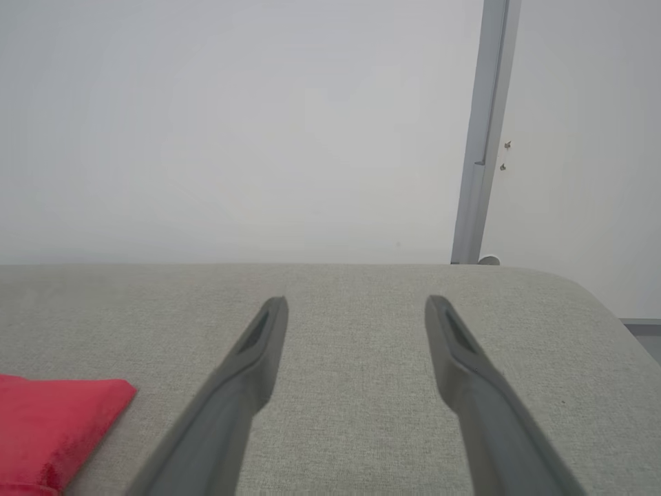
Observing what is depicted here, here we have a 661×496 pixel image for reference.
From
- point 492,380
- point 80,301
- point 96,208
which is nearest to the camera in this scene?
point 492,380

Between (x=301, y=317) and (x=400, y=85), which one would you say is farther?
(x=400, y=85)

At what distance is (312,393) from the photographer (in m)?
0.279

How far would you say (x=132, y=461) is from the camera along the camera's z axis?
0.800ft

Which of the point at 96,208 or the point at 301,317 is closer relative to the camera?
the point at 301,317

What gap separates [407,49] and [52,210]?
2.430ft

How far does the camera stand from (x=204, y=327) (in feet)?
1.207

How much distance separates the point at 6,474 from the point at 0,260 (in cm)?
78.4

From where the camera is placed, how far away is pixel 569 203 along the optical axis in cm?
63.7

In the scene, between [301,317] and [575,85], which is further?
[575,85]

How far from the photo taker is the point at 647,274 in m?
0.688

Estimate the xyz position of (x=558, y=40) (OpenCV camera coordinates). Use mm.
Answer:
(373, -341, 521)

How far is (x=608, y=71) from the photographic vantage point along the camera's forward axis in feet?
1.747

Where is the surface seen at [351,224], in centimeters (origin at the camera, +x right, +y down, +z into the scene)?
(4.3, -4.6, 66.2)

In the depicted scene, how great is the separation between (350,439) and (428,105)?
51.3 cm

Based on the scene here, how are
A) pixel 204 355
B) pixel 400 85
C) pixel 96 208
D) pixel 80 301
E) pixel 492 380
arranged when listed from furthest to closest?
pixel 96 208
pixel 400 85
pixel 80 301
pixel 204 355
pixel 492 380

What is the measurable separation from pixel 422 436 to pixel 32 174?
0.818 m

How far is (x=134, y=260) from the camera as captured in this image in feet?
2.407

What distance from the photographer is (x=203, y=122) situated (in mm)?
596

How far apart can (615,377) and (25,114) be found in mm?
932

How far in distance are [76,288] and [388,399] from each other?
1.494ft

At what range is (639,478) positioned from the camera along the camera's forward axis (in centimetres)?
20.2

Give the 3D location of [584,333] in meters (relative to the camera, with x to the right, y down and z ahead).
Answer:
(0.264, 0.089, 0.334)
